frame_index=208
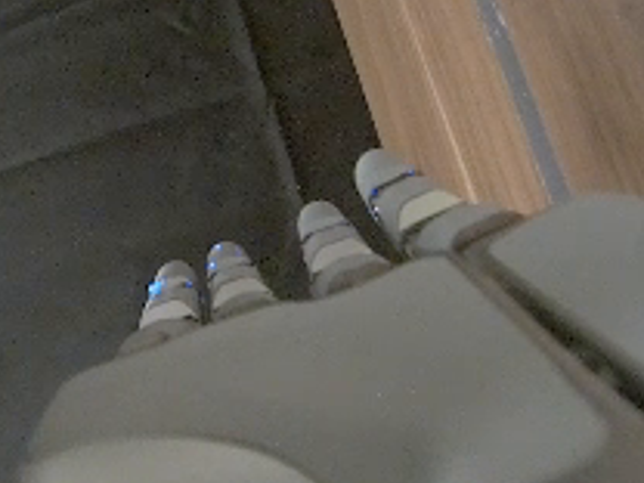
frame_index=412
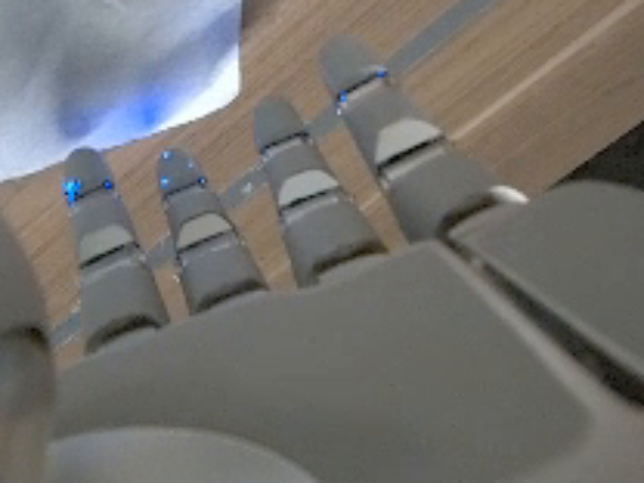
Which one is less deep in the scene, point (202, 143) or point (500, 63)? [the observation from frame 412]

point (202, 143)

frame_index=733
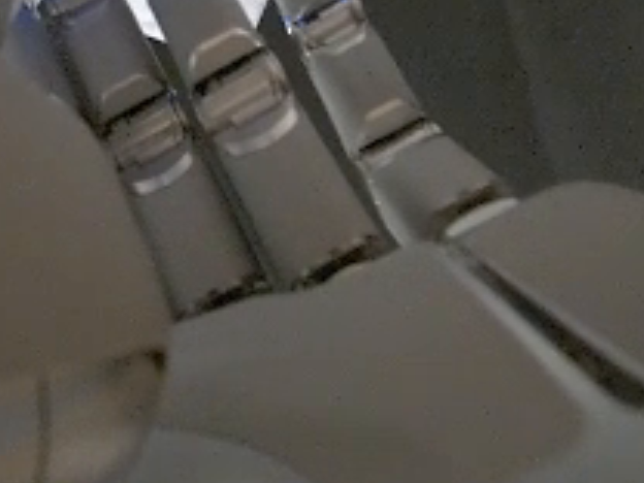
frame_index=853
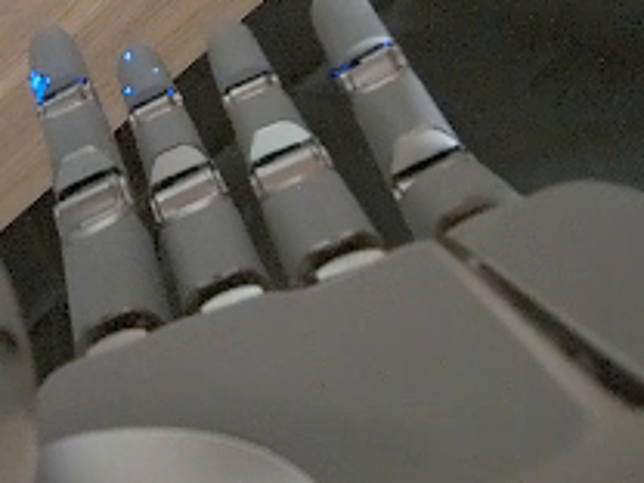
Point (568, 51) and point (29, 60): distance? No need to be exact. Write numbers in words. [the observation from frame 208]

forty-two centimetres

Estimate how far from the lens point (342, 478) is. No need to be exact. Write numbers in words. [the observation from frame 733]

six centimetres

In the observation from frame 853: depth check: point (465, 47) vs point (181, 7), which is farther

point (465, 47)

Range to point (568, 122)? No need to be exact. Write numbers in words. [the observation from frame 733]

fifty-two centimetres

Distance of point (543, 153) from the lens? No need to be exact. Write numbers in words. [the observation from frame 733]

fifty-four centimetres

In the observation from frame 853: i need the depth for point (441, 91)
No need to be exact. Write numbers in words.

fifty-one centimetres

